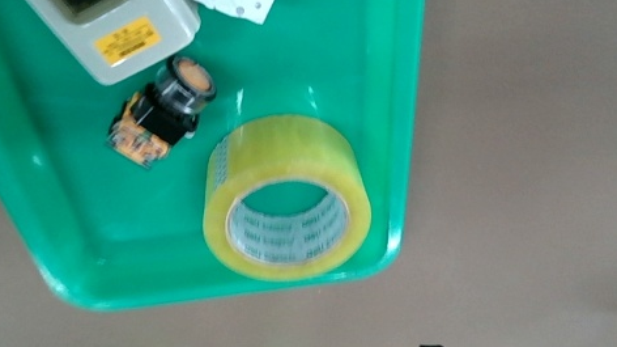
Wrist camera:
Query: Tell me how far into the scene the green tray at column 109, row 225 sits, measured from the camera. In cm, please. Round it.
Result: 38 cm
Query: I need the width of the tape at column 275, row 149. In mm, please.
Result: 102 mm
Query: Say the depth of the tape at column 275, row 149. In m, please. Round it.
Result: 0.31 m
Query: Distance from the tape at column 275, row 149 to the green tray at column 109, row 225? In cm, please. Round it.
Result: 16 cm
